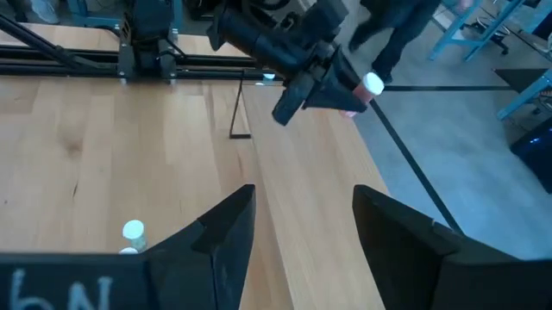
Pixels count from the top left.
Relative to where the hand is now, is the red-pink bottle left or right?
right

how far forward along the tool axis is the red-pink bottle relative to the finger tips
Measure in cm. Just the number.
24.4

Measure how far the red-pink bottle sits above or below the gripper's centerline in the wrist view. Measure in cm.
1.0 up

